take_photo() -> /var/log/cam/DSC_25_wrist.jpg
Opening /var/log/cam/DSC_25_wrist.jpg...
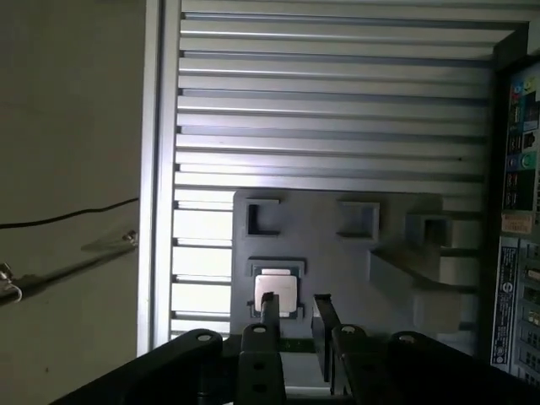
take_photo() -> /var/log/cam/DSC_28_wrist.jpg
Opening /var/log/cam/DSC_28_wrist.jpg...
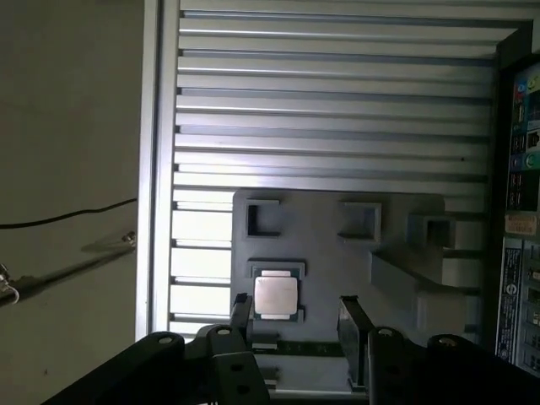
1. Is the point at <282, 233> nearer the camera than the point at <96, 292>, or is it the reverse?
The point at <282, 233>
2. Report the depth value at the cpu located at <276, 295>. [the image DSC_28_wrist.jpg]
About 0.330 metres
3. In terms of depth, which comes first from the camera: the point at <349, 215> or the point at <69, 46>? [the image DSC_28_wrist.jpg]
The point at <349, 215>
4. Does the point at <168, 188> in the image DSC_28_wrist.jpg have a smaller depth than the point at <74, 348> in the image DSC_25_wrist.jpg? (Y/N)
Y
